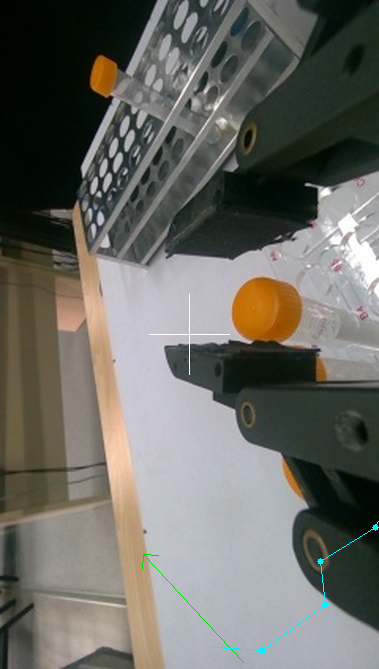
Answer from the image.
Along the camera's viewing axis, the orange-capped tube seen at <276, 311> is 10.3 cm out.
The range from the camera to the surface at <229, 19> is 21.5 cm.
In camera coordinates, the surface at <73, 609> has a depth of 210.9 cm.
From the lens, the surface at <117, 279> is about 45.8 cm away.
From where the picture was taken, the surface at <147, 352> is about 38.3 cm away.
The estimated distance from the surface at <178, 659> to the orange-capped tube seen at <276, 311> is 34.6 cm.
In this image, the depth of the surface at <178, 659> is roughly 29.3 cm.
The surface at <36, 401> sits 150.7 cm from the camera.
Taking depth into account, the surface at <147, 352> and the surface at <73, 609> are 250.8 cm apart.
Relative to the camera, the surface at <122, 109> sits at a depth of 32.2 cm.
